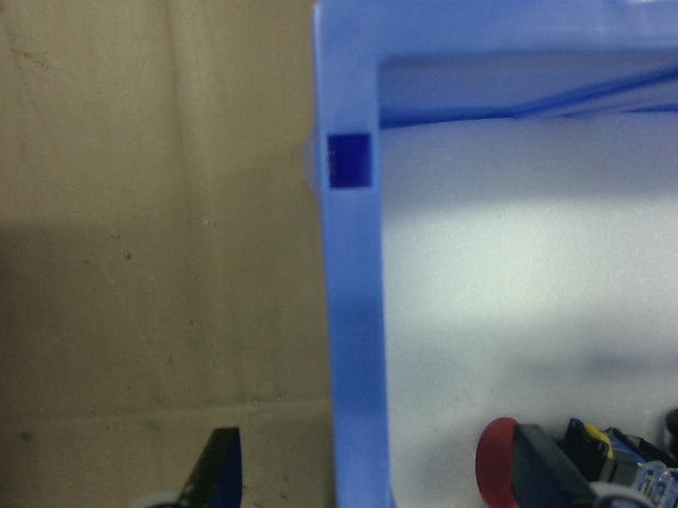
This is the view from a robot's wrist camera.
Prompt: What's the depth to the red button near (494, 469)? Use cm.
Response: Estimated at 21.4 cm.

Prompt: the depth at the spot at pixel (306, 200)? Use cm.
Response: About 22.6 cm.

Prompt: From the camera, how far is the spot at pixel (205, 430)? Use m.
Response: The depth is 0.241 m.

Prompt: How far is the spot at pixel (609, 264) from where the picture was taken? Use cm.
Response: 23.0 cm.

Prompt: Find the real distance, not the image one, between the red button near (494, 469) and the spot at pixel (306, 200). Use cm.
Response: ~14.0 cm

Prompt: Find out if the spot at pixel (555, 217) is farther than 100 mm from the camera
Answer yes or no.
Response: yes

